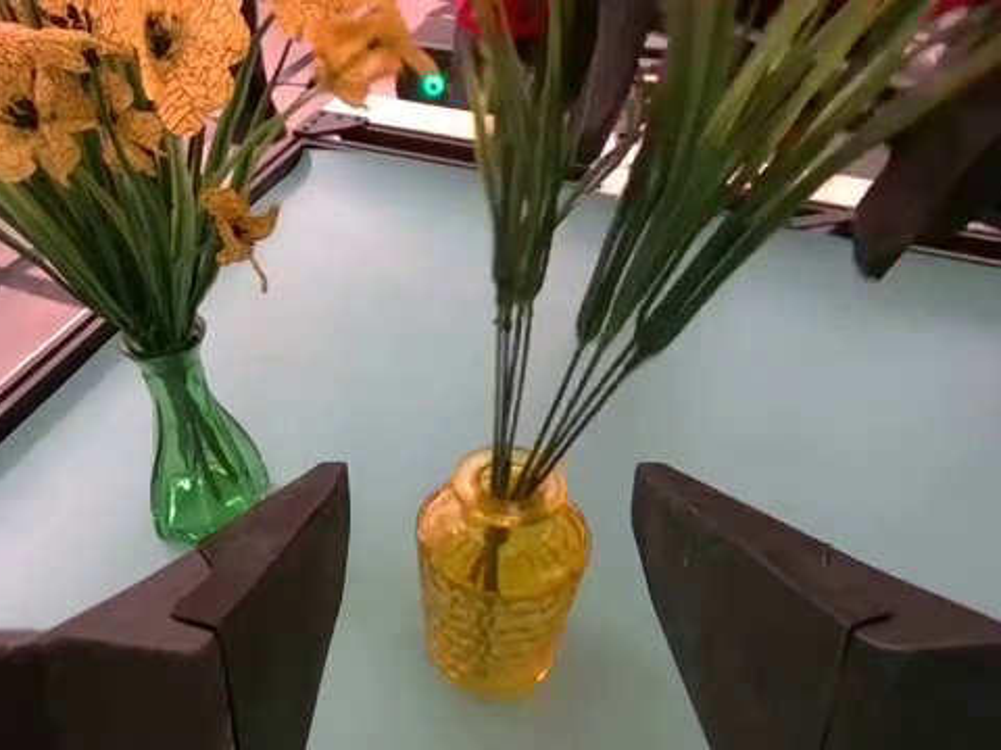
Operator: If the frame stays fixed, which way must the picture move to put the green vase at column 209, row 471 in the centre, right or left?
Robot: right
Operator: Going straight to the yellow vase at column 505, row 551 from the green vase at column 209, row 471, does the wrist move toward the image's left or right side?
Robot: right
